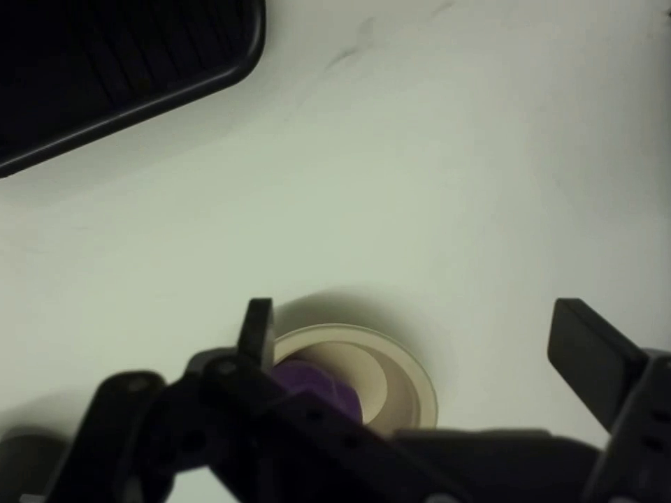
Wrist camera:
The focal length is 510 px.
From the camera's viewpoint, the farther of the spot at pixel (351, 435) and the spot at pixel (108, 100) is the spot at pixel (108, 100).
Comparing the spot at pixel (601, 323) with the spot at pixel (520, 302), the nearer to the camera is the spot at pixel (601, 323).
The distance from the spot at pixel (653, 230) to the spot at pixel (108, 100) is 40.5 cm.
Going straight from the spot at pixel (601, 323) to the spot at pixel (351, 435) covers 8.6 cm.
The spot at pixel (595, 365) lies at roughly 13.7 cm from the camera.
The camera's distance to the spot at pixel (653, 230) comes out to 39.2 cm.
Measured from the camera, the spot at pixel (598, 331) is 13.7 cm away.
